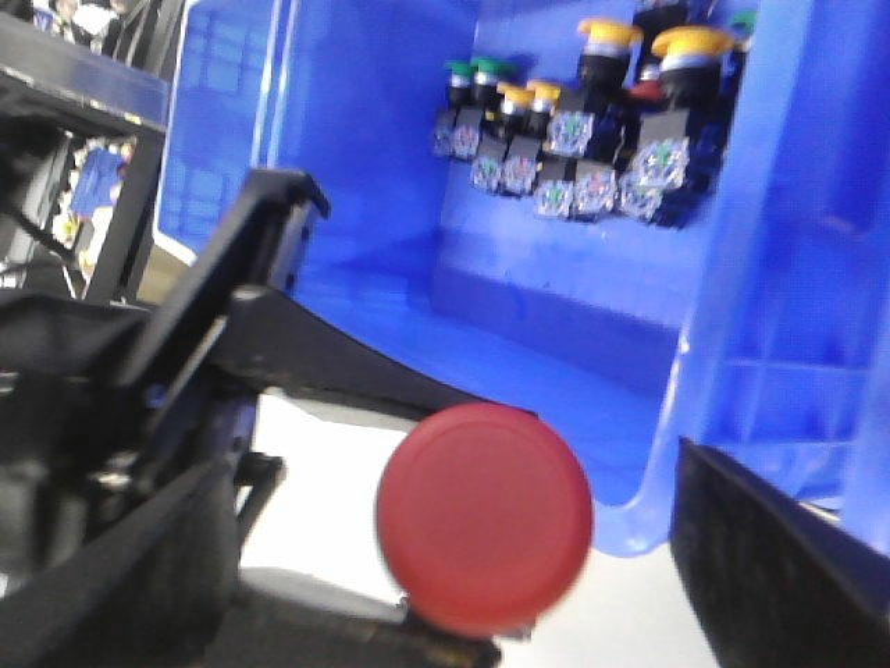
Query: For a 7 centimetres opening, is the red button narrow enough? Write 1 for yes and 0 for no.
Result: 1
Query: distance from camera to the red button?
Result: From the viewpoint of this photo, the red button is 11.6 centimetres away.
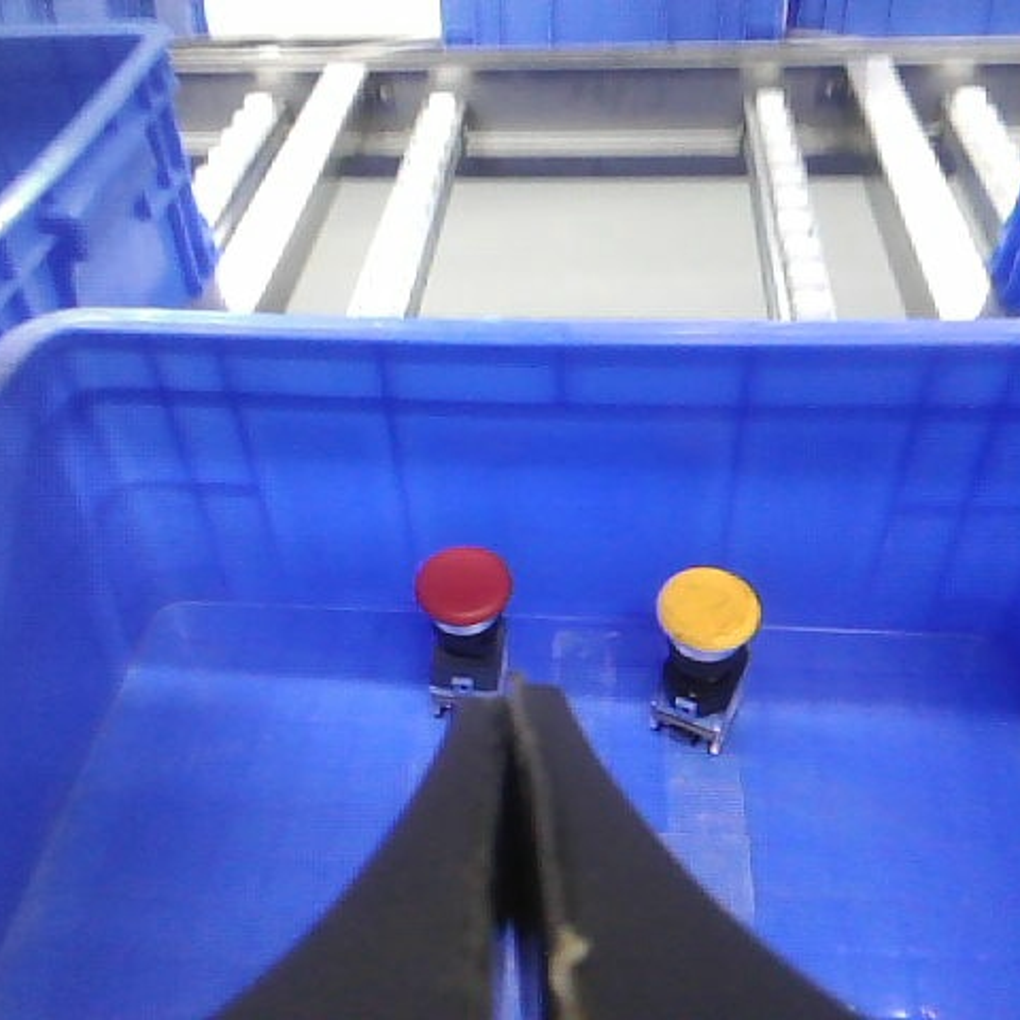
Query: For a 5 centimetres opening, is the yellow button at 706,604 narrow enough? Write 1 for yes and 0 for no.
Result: 1
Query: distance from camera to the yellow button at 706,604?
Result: From the viewpoint of this photo, the yellow button at 706,604 is 38.3 centimetres away.
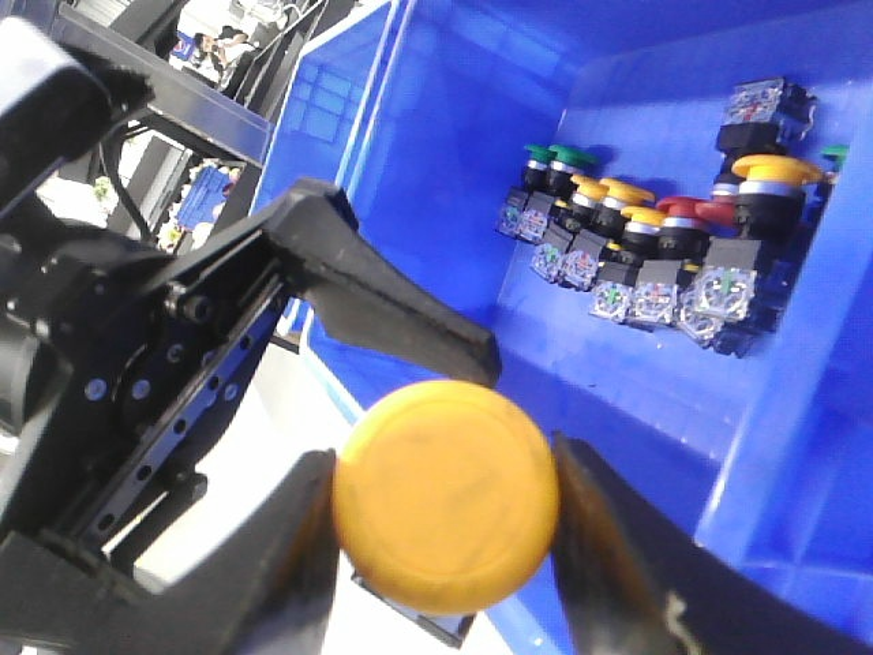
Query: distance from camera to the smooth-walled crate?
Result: From the viewpoint of this photo, the smooth-walled crate is 15.0 centimetres away.
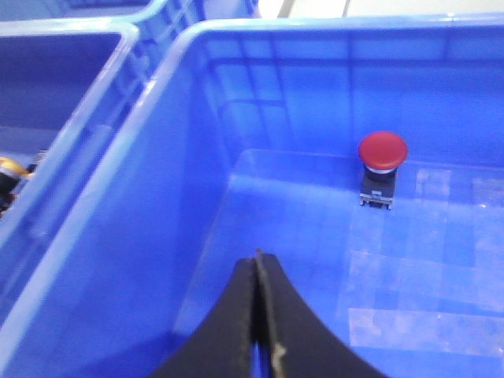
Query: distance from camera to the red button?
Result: From the viewpoint of this photo, the red button is 31.6 centimetres away.
